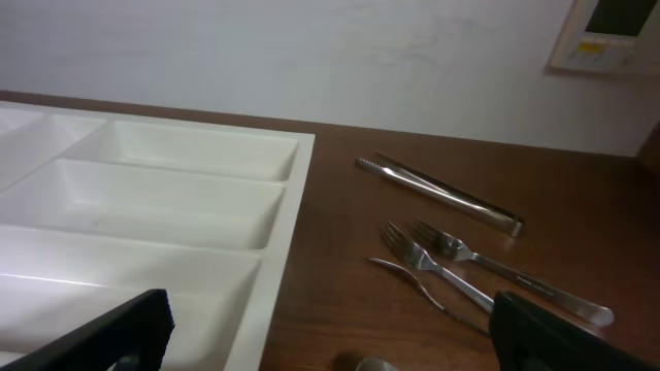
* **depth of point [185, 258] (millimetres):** 256
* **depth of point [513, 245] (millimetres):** 370
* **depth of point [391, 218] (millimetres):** 392
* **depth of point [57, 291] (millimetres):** 264
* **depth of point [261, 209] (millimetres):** 352
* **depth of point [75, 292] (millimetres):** 265
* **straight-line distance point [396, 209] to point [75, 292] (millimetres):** 323
